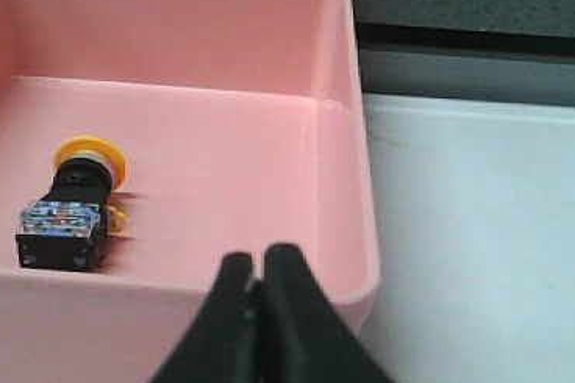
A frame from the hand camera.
I need to move sideways to line up with the button @ <75, 199>, and the move is 93 millimetres left.
The approach depth from the fingertips to the button @ <75, 199> is about 236 millimetres.
